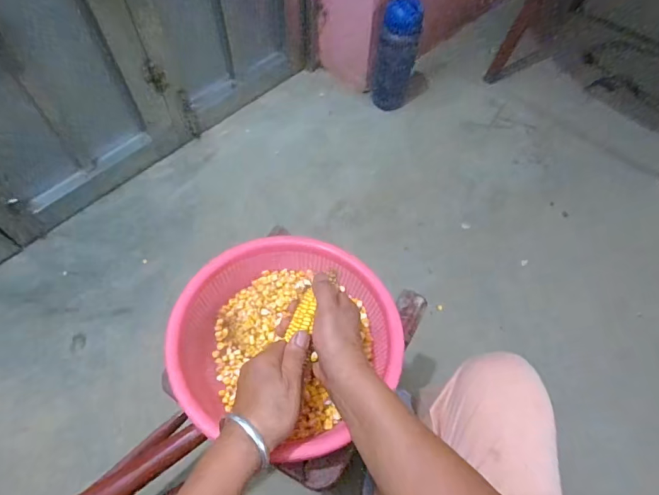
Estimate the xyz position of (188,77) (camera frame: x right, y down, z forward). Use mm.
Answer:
(-383, -460, 1115)

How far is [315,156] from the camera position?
1.227m

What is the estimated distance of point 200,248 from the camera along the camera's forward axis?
3.503 feet

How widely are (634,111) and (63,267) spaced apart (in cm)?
170.3

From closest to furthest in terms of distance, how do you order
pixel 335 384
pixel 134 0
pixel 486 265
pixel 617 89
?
pixel 335 384 < pixel 134 0 < pixel 486 265 < pixel 617 89

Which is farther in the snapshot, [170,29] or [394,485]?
[170,29]

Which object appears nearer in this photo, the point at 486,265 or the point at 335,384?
the point at 335,384

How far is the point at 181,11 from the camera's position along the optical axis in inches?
38.84

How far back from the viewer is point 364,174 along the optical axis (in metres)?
1.174

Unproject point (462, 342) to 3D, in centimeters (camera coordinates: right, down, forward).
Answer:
(31.8, 22.9, 98.4)

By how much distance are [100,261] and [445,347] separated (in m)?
0.897

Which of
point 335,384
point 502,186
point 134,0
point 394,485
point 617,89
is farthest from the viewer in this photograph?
point 617,89

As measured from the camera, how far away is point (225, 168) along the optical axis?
1.219 meters

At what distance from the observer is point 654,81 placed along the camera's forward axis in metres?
1.258

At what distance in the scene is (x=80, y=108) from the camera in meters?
0.995

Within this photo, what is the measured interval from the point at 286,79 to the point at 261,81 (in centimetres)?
10.0

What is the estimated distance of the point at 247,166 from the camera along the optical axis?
4.026 ft

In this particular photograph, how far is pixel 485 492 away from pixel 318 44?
132.1 centimetres

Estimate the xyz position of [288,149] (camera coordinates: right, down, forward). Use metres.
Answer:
(-0.124, -0.294, 1.250)

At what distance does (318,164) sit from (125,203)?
1.835 feet

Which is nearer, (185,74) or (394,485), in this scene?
(394,485)

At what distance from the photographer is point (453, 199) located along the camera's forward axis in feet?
3.911

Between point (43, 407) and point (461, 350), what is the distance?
95.2 cm
